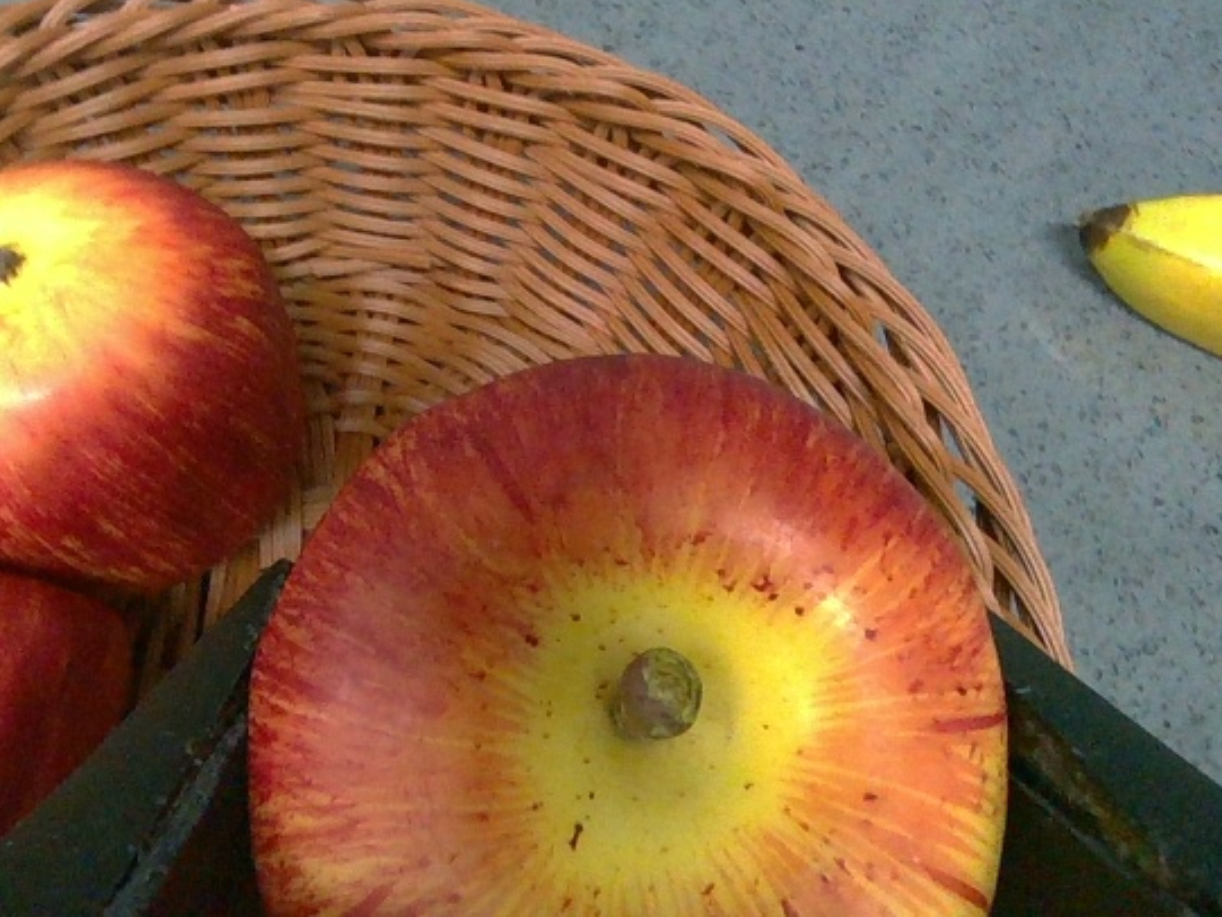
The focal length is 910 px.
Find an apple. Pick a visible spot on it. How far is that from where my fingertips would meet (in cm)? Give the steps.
Where the fingertips would meet: at (579, 578), depth ≈ 10.2 cm
Apple: at (629, 647), depth ≈ 7.0 cm
Forward = object depth - fingertip depth = 7.0 - 10.2 = -3.2 cm
Right of the fingertips ≈ 0.1 cm
Down from the fingertips ≈ -0.1 cm
Total distance = √(forward² + right² + down²) = √((-3.2)² + 0.1² + (-0.1)²) = 3.2 cm
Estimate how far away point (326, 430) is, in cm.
19.3
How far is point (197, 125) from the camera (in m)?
0.177
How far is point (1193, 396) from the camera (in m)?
0.246
